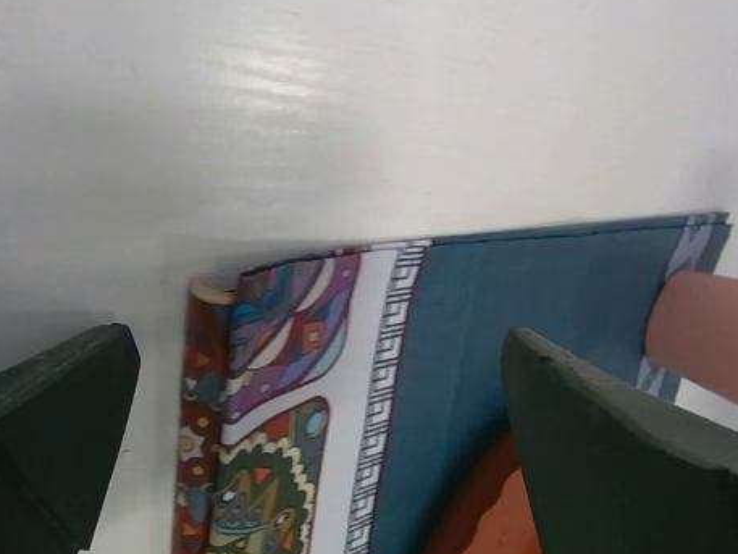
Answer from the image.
Seen from the camera, the spot at (590, 449) lies at a depth of 10.1 centimetres.
Measured point to point, the spot at (351, 151) and the spot at (556, 338) are 16.6 centimetres apart.
In the real scene, the spot at (566, 113) and the spot at (632, 257) are separated by 11.4 centimetres, point to point.
The distance from the camera to the spot at (632, 257) minus the distance to the spot at (682, 516) comes out to 26.4 centimetres.
Along the camera's viewing axis, the spot at (351, 151) is 18.3 centimetres out.
The range from the camera to the spot at (556, 338) is 30.4 centimetres.
As the crow flies, the spot at (590, 449) to the spot at (682, 516) is 2.7 centimetres.
